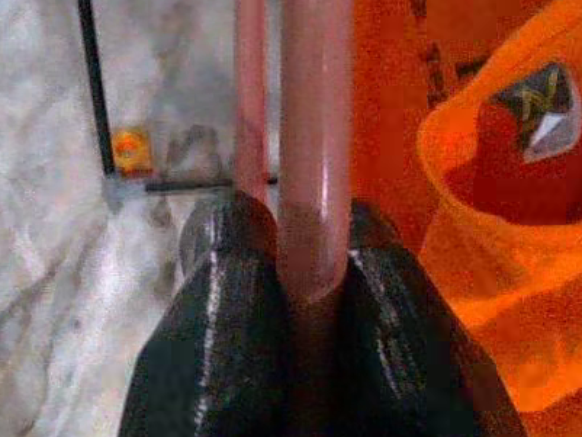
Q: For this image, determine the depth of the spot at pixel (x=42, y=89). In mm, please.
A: 916 millimeters.
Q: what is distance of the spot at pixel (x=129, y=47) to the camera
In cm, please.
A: 97.9 centimeters.
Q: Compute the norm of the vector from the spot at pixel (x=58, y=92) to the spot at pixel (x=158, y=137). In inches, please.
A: 7.4 inches.
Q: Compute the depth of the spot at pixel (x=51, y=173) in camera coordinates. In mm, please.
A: 849 millimeters.
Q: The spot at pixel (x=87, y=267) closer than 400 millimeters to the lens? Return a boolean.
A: False
